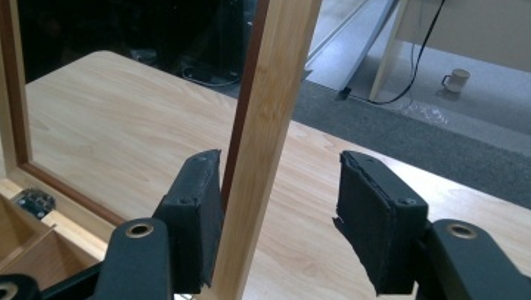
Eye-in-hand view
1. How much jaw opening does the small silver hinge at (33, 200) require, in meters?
I'd put it at 0.019 m.
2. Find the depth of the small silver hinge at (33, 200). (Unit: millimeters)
Its depth is about 257 mm.
